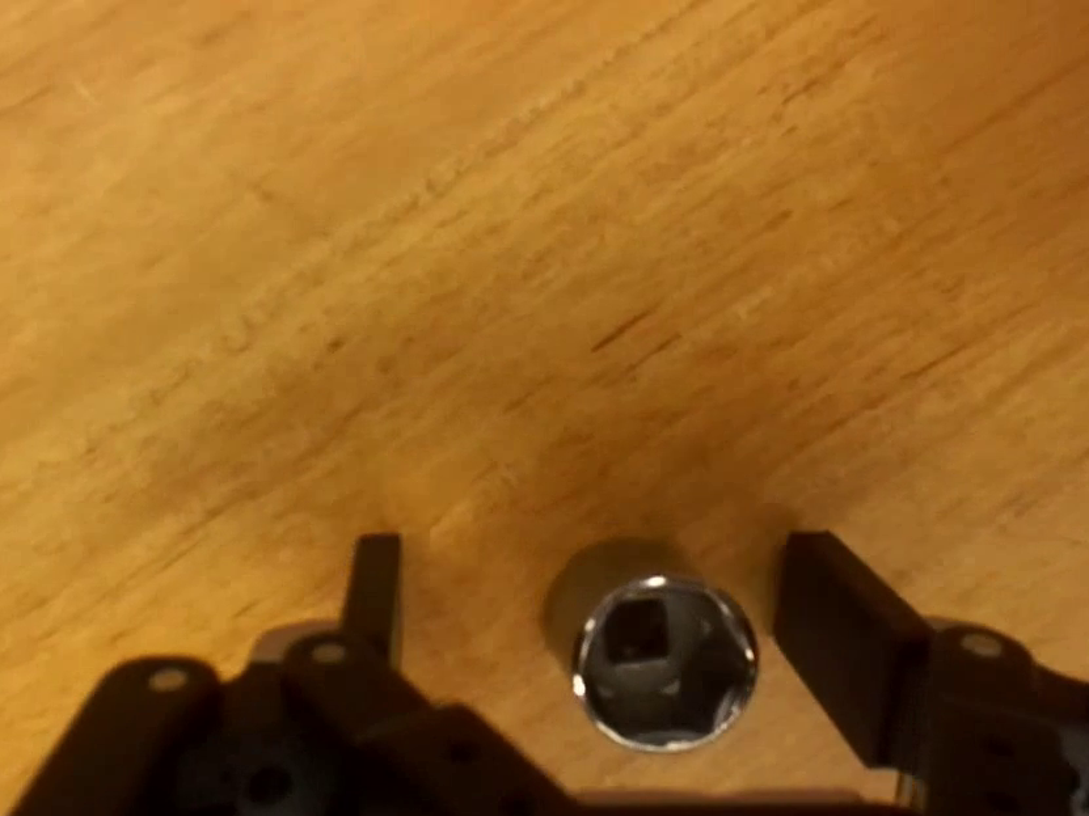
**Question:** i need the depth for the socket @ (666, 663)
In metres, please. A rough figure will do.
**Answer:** 0.15

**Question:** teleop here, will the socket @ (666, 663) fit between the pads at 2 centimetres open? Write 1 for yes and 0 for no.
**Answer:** 0

